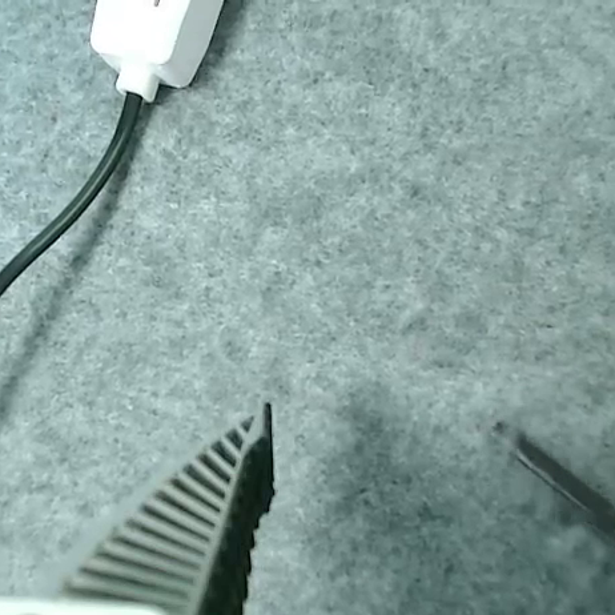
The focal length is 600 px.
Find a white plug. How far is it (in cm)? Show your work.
Pixel: (155, 40)
Endpoints: (96, 51), (205, 51)
Size in the image = 205 − 96 = 109 px
Real size ≈ 3.2 cm
Distance = focal length × real size ÷ size in the image = 600 × 3.2 ÷ 109 = 17.6 cm
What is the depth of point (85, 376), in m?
0.167
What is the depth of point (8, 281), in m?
0.164
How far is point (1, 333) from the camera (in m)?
0.175
